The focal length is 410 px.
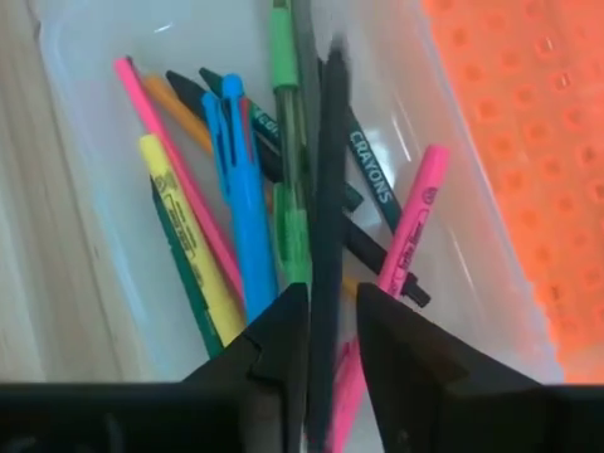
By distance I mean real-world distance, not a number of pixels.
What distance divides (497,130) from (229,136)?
0.12m

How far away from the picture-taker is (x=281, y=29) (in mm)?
168

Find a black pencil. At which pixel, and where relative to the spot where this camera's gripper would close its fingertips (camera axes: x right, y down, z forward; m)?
(325, 189), offset (0.001, -0.034, 0.049)

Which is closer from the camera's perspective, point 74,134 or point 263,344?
point 263,344

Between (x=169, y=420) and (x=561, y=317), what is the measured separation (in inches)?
7.52

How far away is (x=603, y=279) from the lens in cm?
17.9

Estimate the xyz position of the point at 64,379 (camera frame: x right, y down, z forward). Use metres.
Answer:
(-0.107, 0.069, 0.179)

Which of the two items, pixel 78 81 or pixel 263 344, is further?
pixel 78 81

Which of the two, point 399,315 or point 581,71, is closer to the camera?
point 399,315

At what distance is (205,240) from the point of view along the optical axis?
0.17m

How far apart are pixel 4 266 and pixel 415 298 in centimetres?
18.1

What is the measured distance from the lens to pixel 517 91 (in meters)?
0.18

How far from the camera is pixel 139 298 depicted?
180mm

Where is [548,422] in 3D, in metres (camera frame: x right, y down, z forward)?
(0.023, 0.018, 0.038)

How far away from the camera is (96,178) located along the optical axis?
0.18 meters

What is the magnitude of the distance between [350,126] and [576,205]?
0.10m

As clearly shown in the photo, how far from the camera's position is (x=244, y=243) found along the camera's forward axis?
0.16 meters

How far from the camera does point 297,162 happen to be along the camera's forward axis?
162mm
